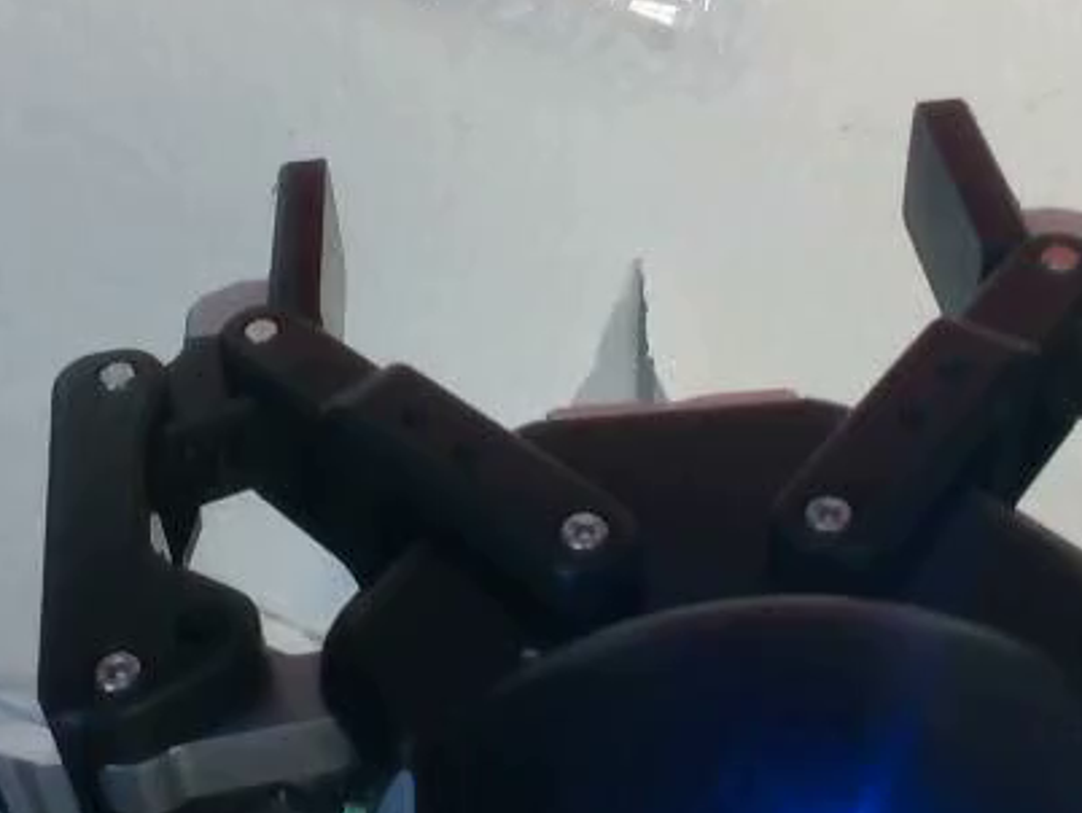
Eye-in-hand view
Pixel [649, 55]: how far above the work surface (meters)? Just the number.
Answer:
0.000
